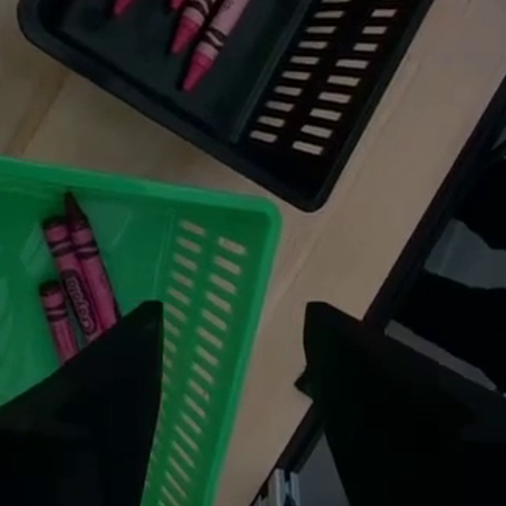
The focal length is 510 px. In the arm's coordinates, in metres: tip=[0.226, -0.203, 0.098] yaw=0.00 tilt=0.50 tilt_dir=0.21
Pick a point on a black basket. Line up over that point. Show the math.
Black basket: pixel (276, 110)
Going straight down, the gripper lands at: (94, 230)
Gap right in the image ~ 0.070 m
Gap up in the image ~ 0.045 m
Image right, in the arm's axes = (cos(yaw), sin(yaw)) = (cos(0.00), sin(0.00)) = (1.000, 0.000)
Image up, in the arm's axes = (-sin(yaw), cos(yaw)) = (0.000, 1.000)
Move = gap right * image right + gap up * image up = 0.070 * (1.000, 0.000) + 0.045 * (0.000, 1.000) = (0.070, 0.045) m
Goal = tip + move = (0.226, -0.203) + (0.070, 0.045) = (0.296, -0.158) m
Distance to move = sqrt(0.070**2 + 0.045**2) = 0.083 m
Lined up to begin with (within 0.02 m)? 0.083 >= 0.02, so no
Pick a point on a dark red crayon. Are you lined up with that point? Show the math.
Dark red crayon: pixel (82, 234)
Going straight down, the gripper lands at: (94, 230)
Gap right in the image ~ -0.007 m
Gap up in the image ~ 0.001 m
Image right, in the arm's axes = (cos(yaw), sin(yaw)) = (cos(0.00), sin(0.00)) = (1.000, 0.000)
Image up, in the arm's axes = (-sin(yaw), cos(yaw)) = (0.000, 1.000)
Move = gap right * image right + gap up * image up = -0.007 * (1.000, 0.000) + 0.001 * (0.000, 1.000) = (-0.007, 0.001) m
Goal = tip + move = (0.226, -0.203) + (-0.007, 0.001) = (0.219, -0.202) m
Distance to move = sqrt((-0.007)**2 + 0.001**2) = 0.007 m
Lined up (within 0.02 m)? 0.007 < 0.02, so yes
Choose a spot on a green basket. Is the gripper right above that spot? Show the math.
Green basket: pixel (185, 238)
Going straight down, the gripper lands at: (94, 230)
Gap right in the image ~ 0.034 m
Gap up in the image ~ -0.005 m
Image right, in the arm's axes = (cos(yaw), sin(yaw)) = (cos(0.00), sin(0.00)) = (1.000, 0.000)
Image up, in the arm's axes = (-sin(yaw), cos(yaw)) = (0.000, 1.000)
Move = gap right * image right + gap up * image up = 0.034 * (1.000, 0.000) + (-0.005) * (0.000, 1.000) = (0.034, -0.005) m
Goal = tip + move = (0.226, -0.203) + (0.034, -0.005) = (0.260, -0.208) m
Distance to move = sqrt(0.034**2 + (-0.005)**2) = 0.034 m
Lined up (within 0.02 m)? 0.034 >= 0.02, so no
